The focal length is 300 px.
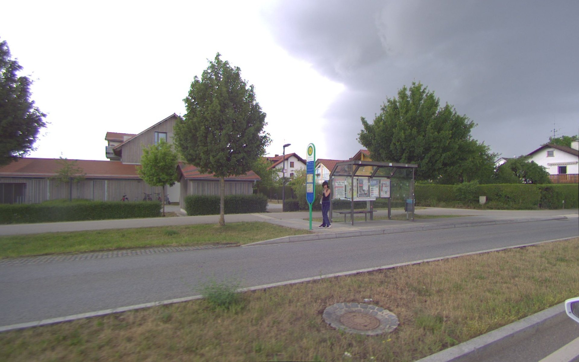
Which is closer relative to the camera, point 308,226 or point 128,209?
point 308,226

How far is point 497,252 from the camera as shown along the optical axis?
21.6 ft

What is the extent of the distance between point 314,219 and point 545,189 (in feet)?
74.3

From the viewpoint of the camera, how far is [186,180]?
65.7 ft

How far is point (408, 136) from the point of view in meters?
15.0

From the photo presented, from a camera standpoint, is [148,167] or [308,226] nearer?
[308,226]

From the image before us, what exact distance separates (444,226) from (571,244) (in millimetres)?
4669

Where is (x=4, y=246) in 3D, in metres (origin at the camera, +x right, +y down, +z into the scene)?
(-8.11, 1.71, 8.39)

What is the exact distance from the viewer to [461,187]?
25813 millimetres

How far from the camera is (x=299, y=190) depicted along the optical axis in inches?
779

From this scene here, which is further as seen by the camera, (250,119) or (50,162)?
(50,162)

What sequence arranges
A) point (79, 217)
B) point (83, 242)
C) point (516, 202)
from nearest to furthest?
1. point (83, 242)
2. point (79, 217)
3. point (516, 202)

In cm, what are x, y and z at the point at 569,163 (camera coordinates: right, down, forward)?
(4012, -278, 4286)

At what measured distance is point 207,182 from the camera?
62.8 feet

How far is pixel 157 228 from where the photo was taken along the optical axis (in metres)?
11.7

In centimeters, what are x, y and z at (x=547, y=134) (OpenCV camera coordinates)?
(5032, -912, 5834)

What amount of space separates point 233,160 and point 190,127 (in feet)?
6.53

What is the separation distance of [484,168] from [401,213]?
56.2 ft

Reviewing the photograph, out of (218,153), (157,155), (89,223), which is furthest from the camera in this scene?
(157,155)

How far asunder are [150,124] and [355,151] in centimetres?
3116

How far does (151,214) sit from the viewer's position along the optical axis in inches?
636

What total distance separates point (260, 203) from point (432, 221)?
10324mm

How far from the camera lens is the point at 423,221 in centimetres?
1245
